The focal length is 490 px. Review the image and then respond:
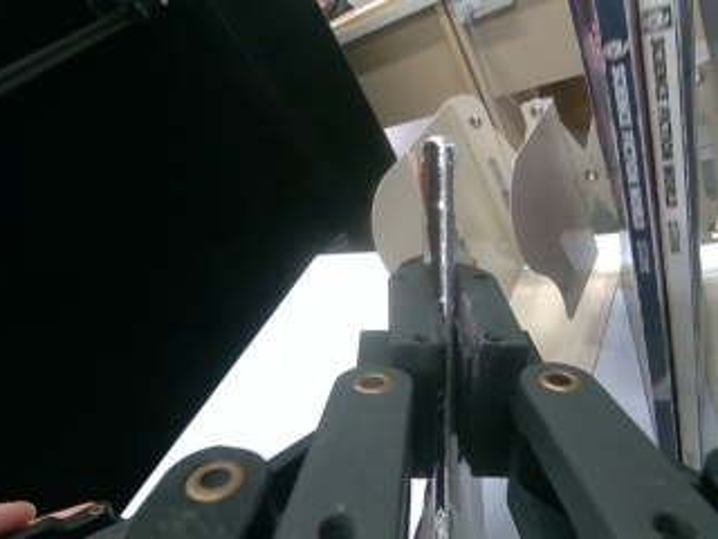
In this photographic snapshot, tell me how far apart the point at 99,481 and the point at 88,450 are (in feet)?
0.276

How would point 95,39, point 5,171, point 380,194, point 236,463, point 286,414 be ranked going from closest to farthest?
point 236,463, point 380,194, point 286,414, point 5,171, point 95,39

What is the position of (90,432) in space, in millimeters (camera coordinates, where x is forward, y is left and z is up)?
(1181, 626, -382)

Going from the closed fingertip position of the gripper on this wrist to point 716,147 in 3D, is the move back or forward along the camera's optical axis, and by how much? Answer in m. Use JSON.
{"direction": "forward", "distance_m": 0.164}

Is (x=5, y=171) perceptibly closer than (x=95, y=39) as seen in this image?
Yes

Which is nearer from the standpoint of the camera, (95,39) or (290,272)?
(95,39)

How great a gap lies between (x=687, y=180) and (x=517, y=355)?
84 mm

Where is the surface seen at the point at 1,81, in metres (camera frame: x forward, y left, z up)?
(1.066, 0.744, 0.391)

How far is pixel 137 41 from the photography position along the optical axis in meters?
1.273

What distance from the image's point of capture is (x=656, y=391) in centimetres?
17.1

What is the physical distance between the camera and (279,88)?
1453 millimetres

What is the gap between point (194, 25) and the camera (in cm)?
138.7

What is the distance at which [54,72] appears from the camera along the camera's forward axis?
114.2cm

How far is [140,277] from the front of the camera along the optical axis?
4.189ft

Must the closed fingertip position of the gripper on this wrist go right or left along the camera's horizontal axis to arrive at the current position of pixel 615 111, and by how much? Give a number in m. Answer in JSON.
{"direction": "right", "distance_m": 0.044}

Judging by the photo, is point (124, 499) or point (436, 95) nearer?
point (124, 499)

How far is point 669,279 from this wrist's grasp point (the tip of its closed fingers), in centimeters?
8.3

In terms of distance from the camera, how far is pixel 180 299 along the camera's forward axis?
1355mm

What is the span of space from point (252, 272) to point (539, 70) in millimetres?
1085

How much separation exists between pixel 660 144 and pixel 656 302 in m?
0.053

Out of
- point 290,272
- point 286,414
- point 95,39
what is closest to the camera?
point 286,414

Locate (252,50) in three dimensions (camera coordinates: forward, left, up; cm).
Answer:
(139.5, 29.8, 61.7)

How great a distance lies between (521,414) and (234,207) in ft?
4.859

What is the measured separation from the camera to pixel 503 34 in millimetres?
1438

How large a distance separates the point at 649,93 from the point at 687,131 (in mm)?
16

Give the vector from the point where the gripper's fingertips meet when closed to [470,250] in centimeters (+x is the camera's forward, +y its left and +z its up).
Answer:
(26.1, -7.0, 2.1)

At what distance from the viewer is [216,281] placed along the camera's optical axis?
1437mm
